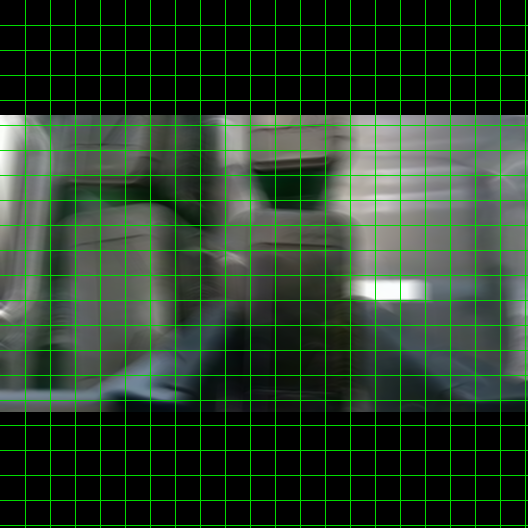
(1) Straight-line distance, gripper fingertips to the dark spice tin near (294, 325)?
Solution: Estimated at 1.6 cm.
